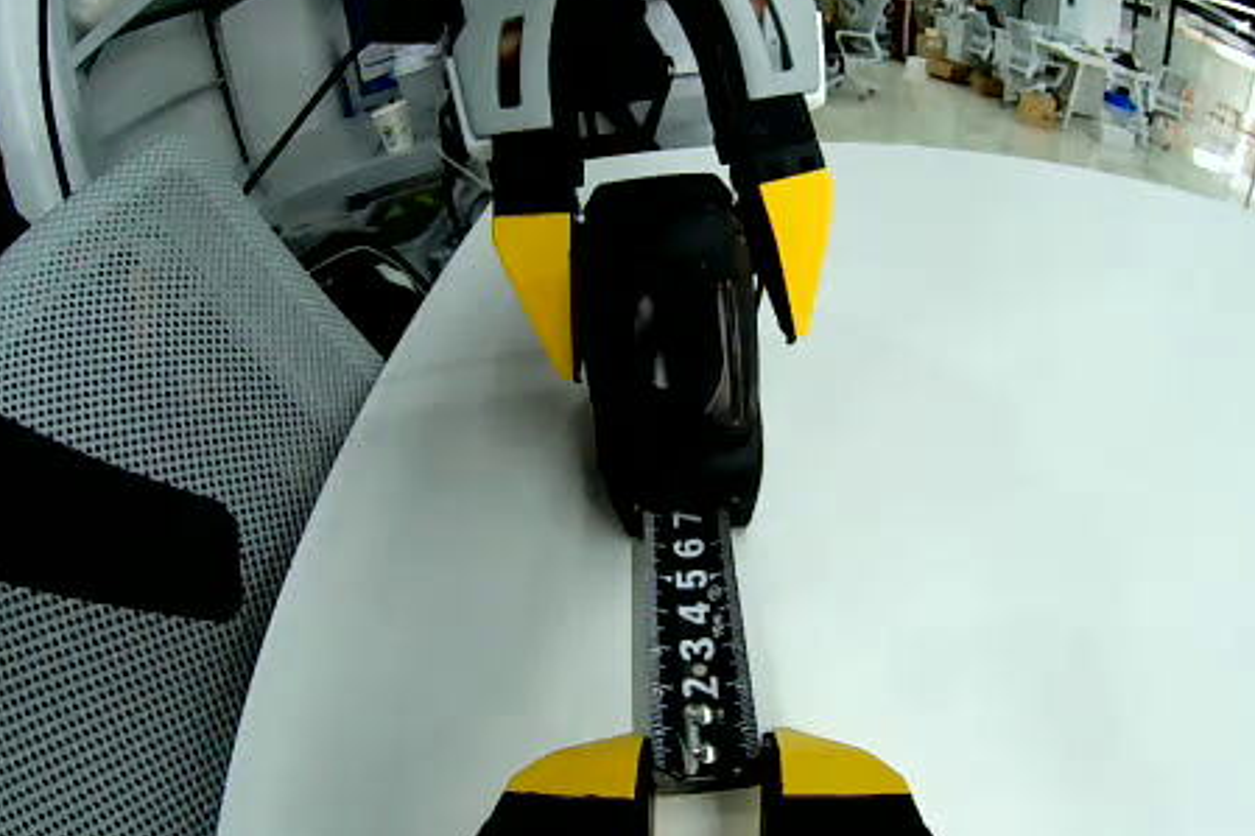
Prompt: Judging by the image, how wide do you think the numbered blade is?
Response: about 0.9 inches

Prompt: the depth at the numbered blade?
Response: about 5.0 inches

